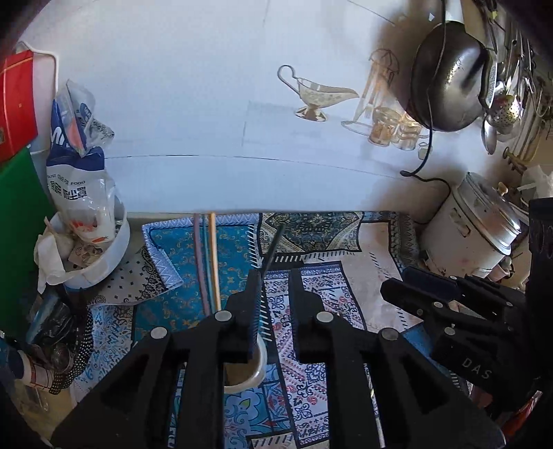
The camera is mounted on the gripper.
The 3D distance between the spot at pixel (238, 45) and the spot at pixel (419, 119) comes to 328 mm.
Checking the spot at pixel (243, 85) against the spot at pixel (380, 211), the one with less depth is the spot at pixel (243, 85).
Measured from the camera, the spot at pixel (206, 331) is 68 mm away.
